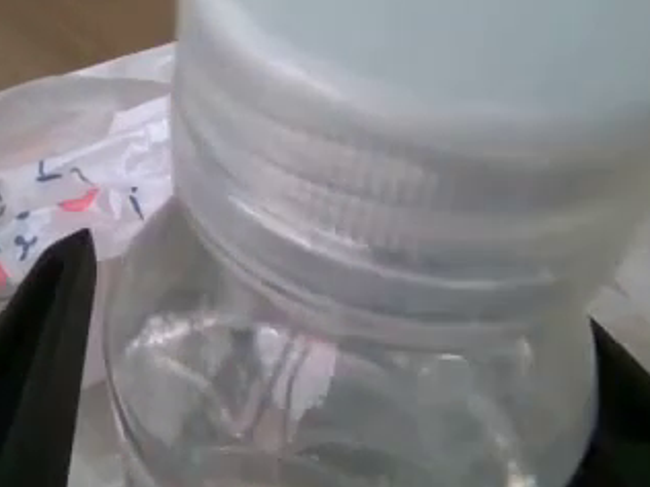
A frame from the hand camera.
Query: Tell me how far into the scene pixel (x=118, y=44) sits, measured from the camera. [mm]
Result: approx. 351 mm
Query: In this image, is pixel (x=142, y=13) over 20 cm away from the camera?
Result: yes
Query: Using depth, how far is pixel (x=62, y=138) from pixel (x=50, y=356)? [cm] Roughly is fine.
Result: approx. 11 cm
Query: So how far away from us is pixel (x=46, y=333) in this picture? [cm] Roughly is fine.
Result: approx. 9 cm
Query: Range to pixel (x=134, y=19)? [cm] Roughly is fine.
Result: approx. 37 cm
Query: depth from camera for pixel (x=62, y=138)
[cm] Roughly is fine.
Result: approx. 18 cm
